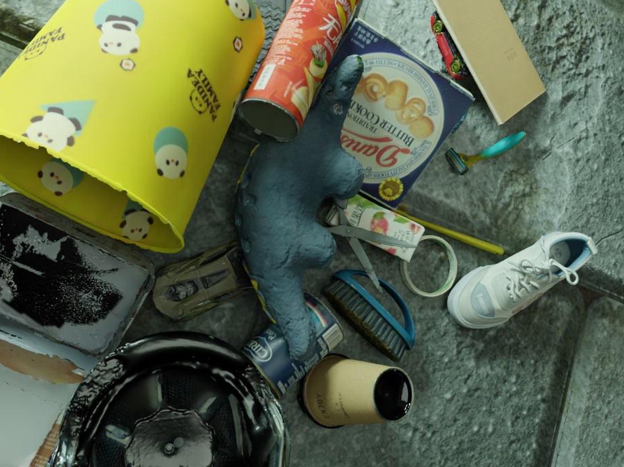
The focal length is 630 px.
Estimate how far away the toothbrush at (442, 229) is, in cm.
88.8
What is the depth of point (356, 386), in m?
0.70
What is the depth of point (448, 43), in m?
0.89
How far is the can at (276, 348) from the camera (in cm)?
75.4
